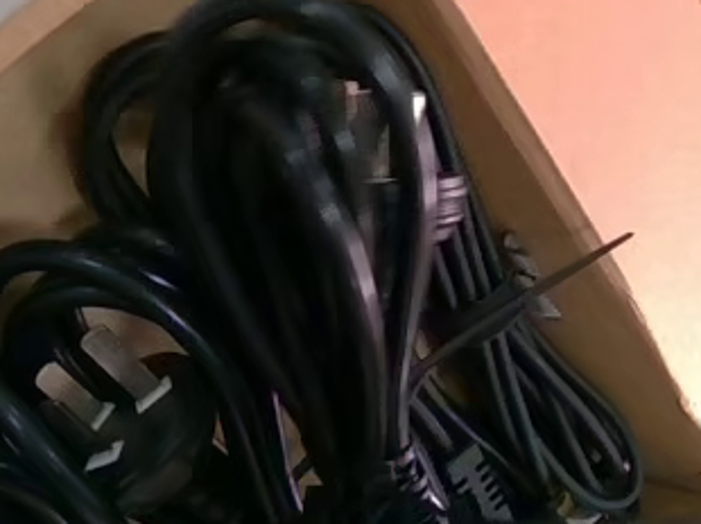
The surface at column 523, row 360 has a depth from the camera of 26.4 cm.
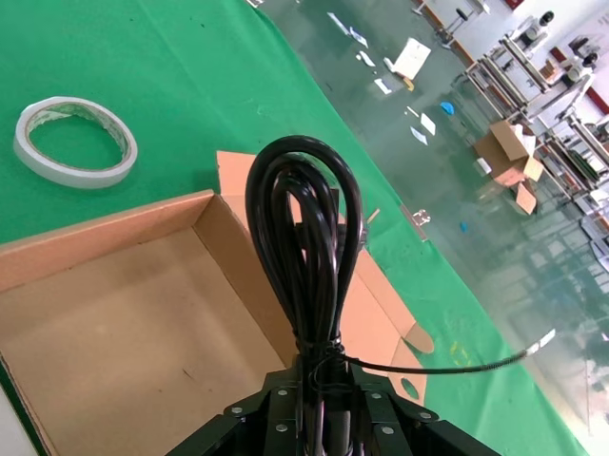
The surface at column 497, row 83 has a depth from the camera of 526.5 cm.
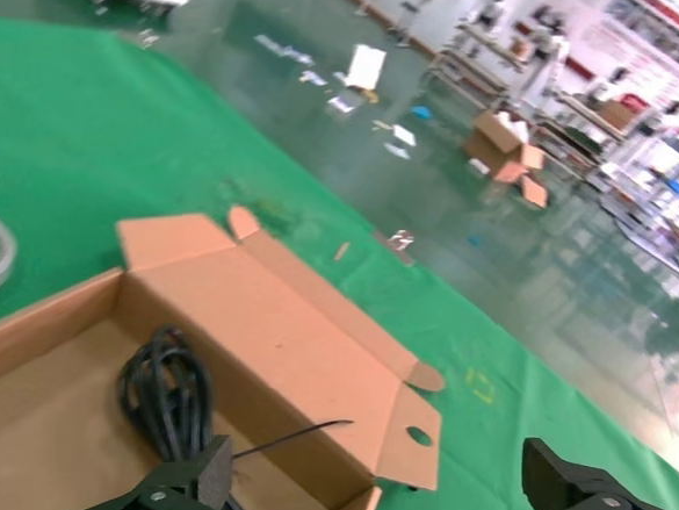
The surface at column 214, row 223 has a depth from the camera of 48.5 cm.
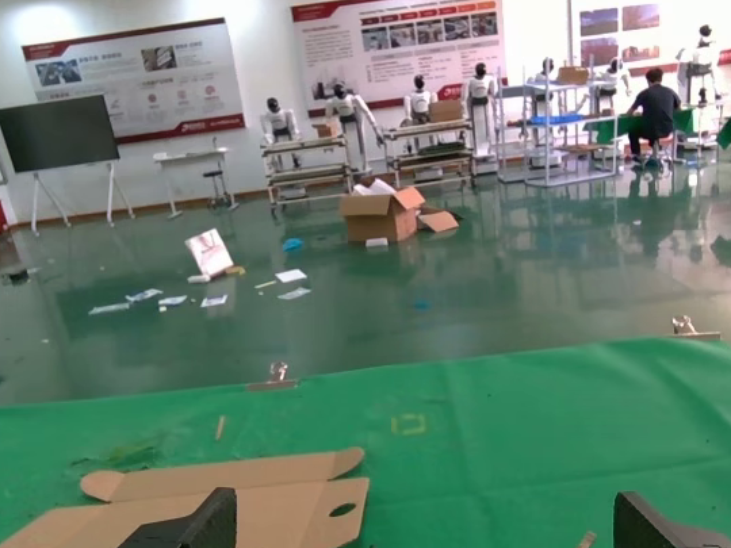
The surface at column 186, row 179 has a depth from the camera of 568.9 cm.
